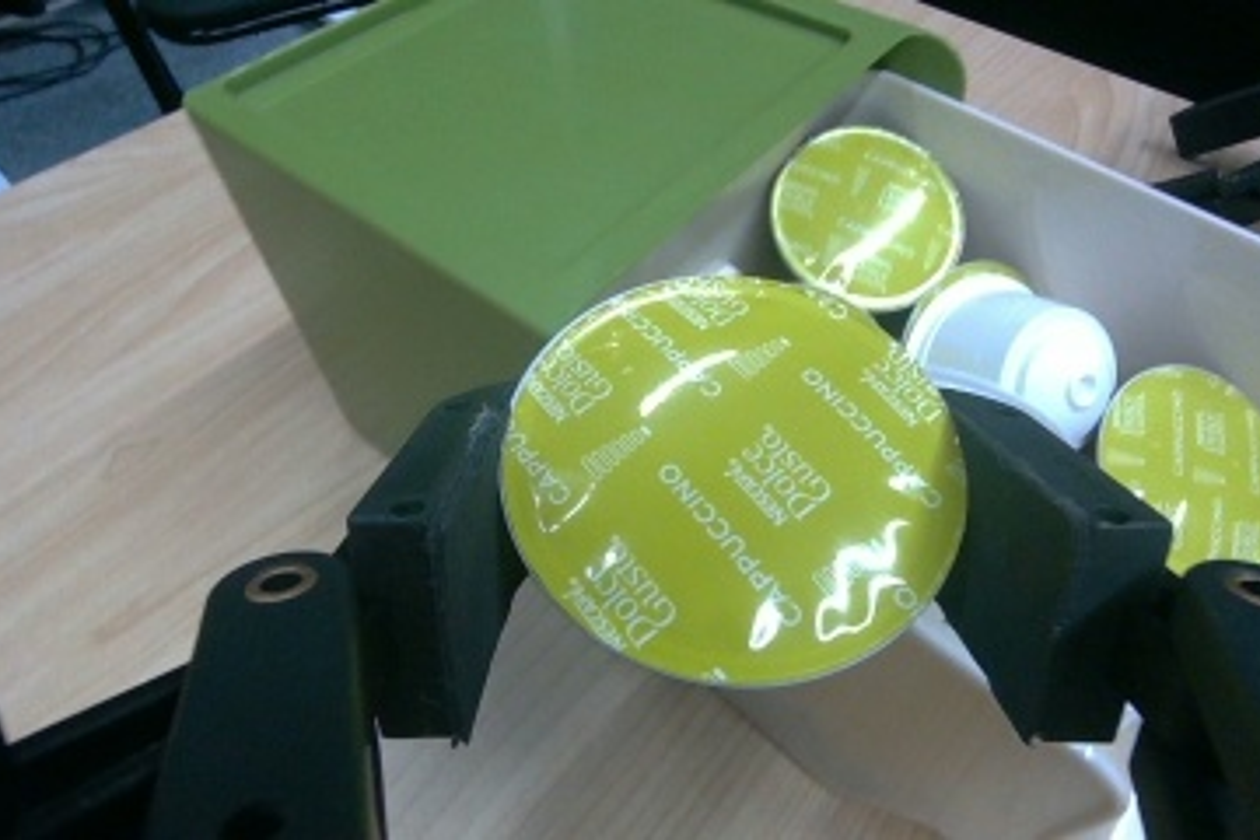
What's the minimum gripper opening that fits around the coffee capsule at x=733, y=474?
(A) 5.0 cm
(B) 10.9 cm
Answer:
(A) 5.0 cm
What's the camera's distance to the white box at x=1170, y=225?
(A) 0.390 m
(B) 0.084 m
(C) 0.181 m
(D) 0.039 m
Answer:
(C) 0.181 m
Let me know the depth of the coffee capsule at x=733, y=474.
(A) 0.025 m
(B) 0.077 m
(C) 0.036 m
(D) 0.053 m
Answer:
(B) 0.077 m
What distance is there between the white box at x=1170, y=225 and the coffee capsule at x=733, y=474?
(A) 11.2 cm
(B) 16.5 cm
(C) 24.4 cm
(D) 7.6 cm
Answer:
(B) 16.5 cm
